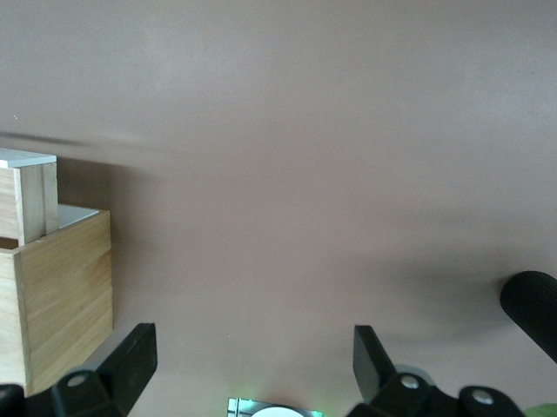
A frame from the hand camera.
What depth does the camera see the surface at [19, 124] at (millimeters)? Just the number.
576
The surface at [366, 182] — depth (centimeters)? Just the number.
54.5
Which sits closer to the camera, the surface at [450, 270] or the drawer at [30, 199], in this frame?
drawer at [30, 199]
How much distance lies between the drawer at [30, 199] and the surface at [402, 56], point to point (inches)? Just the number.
21.4
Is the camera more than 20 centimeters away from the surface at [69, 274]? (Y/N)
Y
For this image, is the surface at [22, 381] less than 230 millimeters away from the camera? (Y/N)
N
